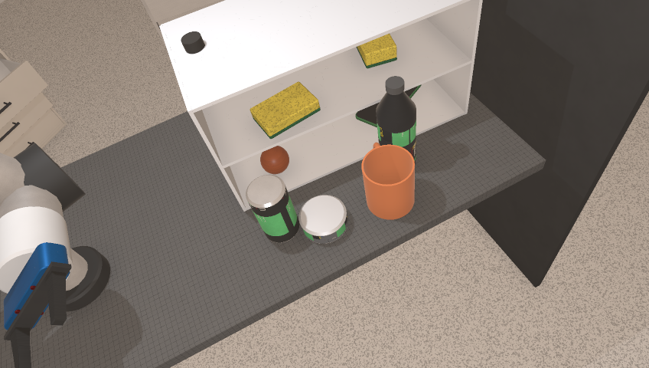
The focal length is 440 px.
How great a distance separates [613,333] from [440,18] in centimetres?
110.5

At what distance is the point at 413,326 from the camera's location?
142.8cm

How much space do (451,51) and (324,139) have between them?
0.296 m

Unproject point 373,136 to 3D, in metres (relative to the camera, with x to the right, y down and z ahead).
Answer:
(0.099, -0.097, 0.902)

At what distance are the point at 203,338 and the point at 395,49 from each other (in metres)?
0.596

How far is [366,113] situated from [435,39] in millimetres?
198

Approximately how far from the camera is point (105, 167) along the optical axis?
981 millimetres

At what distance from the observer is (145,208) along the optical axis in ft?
2.927

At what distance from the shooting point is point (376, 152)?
0.762m

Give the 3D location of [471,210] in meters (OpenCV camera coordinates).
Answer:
(0.535, 0.096, 1.619)

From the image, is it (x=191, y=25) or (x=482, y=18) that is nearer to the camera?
(x=191, y=25)

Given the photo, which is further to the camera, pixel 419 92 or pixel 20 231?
pixel 419 92

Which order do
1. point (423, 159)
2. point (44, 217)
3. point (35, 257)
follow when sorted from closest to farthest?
1. point (35, 257)
2. point (44, 217)
3. point (423, 159)

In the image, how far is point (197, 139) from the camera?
0.987 meters

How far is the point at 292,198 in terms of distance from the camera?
0.848 m

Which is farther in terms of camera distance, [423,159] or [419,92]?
[419,92]

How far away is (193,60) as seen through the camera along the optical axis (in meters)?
0.708

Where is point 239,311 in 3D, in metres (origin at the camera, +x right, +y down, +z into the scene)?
(-0.139, 0.210, 0.730)

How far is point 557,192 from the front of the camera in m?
1.108

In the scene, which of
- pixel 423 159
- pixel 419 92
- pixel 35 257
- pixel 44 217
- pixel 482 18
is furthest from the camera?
pixel 482 18

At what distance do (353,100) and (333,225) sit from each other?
0.726 ft

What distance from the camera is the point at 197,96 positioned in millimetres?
653

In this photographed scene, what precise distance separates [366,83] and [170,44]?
0.345 m
